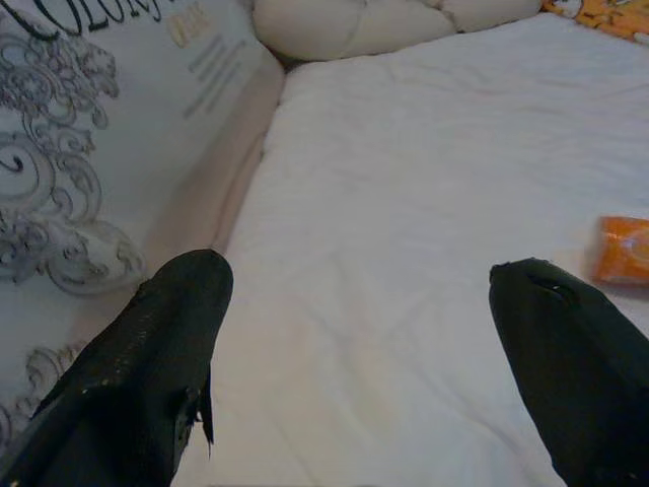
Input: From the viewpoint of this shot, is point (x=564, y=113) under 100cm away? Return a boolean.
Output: true
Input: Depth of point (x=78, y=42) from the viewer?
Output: 40.3cm
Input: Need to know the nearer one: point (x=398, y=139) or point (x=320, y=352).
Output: point (x=320, y=352)
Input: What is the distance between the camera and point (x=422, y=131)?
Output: 66.7cm
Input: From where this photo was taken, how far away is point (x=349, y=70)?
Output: 95.6cm
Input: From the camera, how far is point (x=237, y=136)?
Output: 70.3cm
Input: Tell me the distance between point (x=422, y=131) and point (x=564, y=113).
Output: 21.4cm
